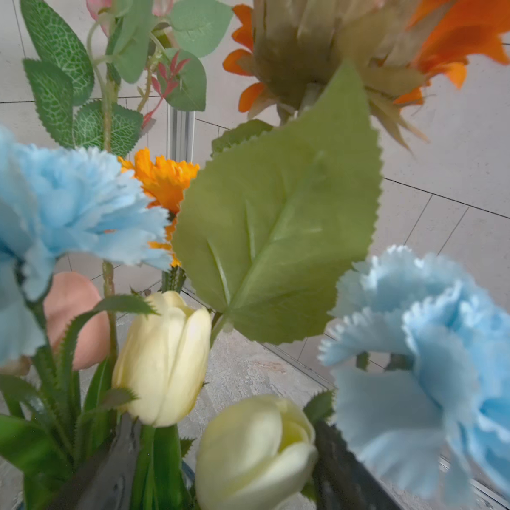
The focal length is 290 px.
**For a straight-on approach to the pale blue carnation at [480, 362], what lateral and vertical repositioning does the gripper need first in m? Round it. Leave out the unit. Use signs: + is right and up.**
0.05, 0.05

